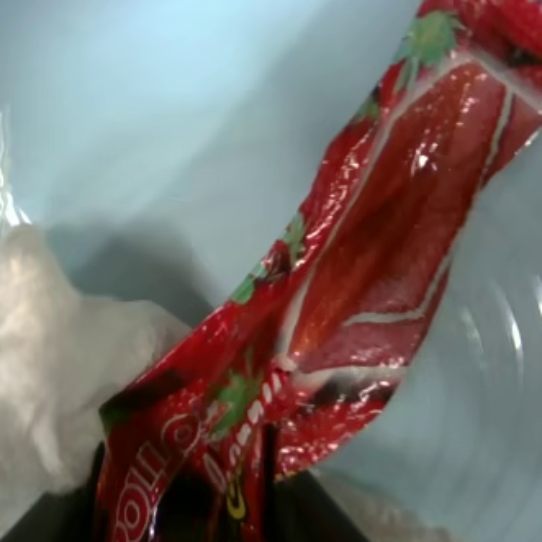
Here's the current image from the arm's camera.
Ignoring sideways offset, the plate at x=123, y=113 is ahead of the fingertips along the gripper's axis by 2.1 cm.
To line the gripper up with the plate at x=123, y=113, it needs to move 1.1 cm to the left.
